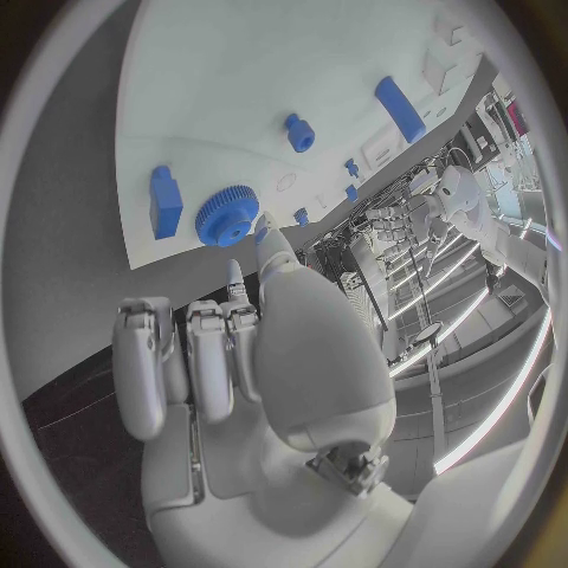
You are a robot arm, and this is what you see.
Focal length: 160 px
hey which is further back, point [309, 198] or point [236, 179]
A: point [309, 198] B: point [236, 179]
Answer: A
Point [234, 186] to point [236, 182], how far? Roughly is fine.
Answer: 3 millimeters.
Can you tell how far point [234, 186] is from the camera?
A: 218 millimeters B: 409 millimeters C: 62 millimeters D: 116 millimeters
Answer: D
